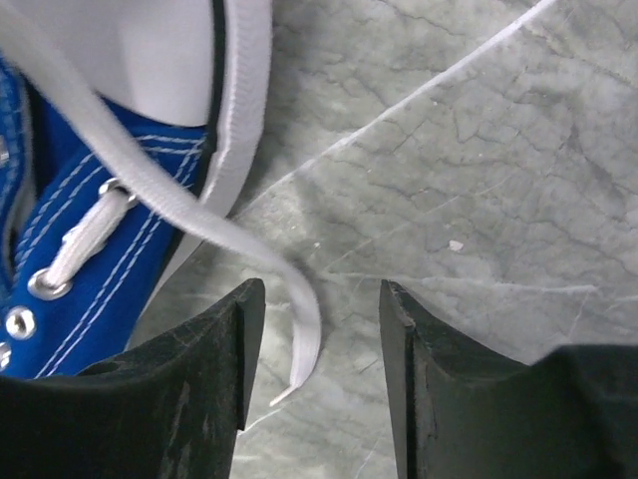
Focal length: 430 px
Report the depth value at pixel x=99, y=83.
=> around 10.9 cm
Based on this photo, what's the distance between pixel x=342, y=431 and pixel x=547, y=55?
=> around 15.6 cm
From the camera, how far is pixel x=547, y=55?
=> around 11.9 cm
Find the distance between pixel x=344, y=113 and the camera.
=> around 13.9 cm
